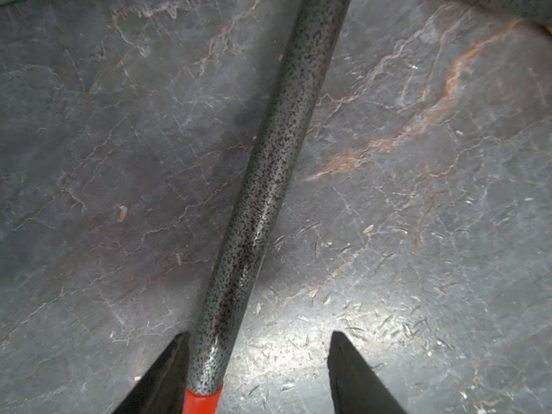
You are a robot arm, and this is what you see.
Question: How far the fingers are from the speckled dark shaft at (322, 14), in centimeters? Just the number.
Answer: 14.1

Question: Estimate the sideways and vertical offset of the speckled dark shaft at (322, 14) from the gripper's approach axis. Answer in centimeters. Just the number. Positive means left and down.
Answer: -3.0, -11.4

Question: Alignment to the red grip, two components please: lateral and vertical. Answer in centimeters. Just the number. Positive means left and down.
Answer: +2.9, +5.0

